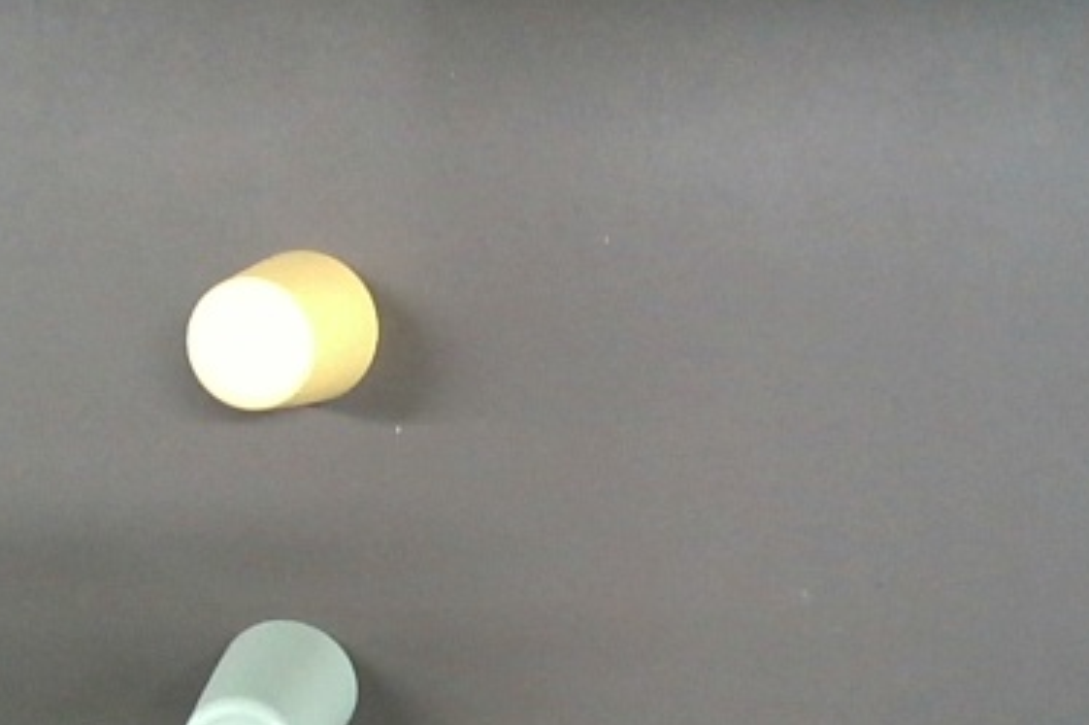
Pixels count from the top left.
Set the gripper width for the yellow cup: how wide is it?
6 cm
